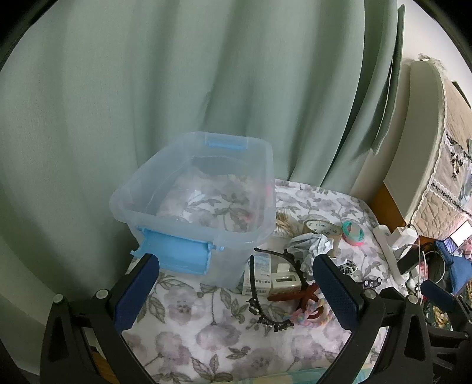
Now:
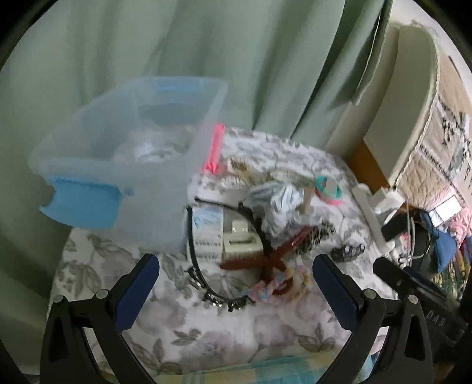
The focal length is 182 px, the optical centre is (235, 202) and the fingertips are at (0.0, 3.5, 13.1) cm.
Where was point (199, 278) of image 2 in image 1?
[257, 307]
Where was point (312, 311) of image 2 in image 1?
[336, 333]
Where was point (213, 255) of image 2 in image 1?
[263, 290]
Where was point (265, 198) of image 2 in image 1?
[304, 247]
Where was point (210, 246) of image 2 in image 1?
[261, 283]
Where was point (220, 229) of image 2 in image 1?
[268, 270]
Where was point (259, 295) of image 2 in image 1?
[298, 319]
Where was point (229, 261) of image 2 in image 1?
[274, 294]
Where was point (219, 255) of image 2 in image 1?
[267, 290]
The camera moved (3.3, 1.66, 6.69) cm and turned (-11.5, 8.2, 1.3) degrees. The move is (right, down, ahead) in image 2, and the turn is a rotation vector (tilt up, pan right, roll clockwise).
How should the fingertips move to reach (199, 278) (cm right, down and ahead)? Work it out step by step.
In image 1: (257, 307)
Lens distortion: too large to triangulate
Depth ≈ 19.7 cm
Right of the camera ≈ -4.3 cm
Down from the camera ≈ 9.0 cm
From the fingertips = (right, down, depth) - fingertips = (-4.3, 9.0, 19.7) - (0.0, 3.5, 13.1) = (-4.3, 5.5, 6.6) cm
Between the fingers? no
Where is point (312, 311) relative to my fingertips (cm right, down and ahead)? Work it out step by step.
In image 1: (336, 333)
Lens distortion: too large to triangulate
Depth ≈ 19.0 cm
Right of the camera ≈ 10.0 cm
Down from the camera ≈ 14.3 cm
From the fingertips = (right, down, depth) - fingertips = (10.0, 14.3, 19.0) - (0.0, 3.5, 13.1) = (10.0, 10.8, 5.9) cm
Between the fingers? no
